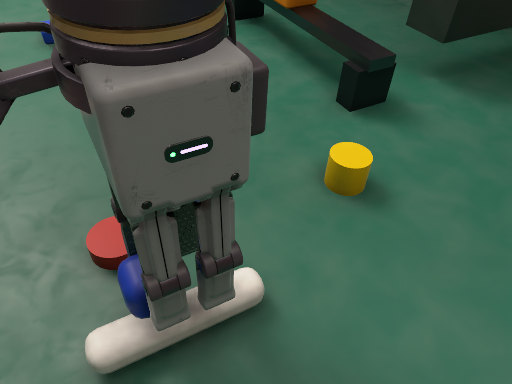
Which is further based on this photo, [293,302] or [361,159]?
[361,159]

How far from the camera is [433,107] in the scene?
0.542 meters

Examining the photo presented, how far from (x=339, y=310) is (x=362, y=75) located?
299 millimetres

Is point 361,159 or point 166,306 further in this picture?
point 361,159

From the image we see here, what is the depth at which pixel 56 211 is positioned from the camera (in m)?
0.380

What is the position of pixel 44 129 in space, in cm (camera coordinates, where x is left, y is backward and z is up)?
(24.4, -47.2, 7.2)

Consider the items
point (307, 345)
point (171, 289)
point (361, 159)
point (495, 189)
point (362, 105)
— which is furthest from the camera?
point (362, 105)

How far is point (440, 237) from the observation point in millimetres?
375

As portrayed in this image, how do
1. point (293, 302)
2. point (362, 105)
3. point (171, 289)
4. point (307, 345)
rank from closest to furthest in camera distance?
point (171, 289), point (307, 345), point (293, 302), point (362, 105)

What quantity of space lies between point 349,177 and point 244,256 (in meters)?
0.129

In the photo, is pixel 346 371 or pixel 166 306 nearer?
pixel 166 306

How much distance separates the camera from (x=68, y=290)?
1.049ft

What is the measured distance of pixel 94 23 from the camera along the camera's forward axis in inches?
4.90

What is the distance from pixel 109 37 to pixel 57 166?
13.38 inches

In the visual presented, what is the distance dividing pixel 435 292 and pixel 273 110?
11.49 inches

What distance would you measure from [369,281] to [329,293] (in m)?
0.037

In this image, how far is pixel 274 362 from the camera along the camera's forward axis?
28.5cm

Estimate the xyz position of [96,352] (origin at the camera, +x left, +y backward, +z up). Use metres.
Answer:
(0.100, -0.258, -0.101)

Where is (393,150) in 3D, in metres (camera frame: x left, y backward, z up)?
(-0.157, -0.469, 0.048)

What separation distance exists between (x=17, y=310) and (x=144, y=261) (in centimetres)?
17.6

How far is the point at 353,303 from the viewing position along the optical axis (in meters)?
0.321

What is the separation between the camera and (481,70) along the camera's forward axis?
627 mm

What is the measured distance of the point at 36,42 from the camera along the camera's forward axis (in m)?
0.637
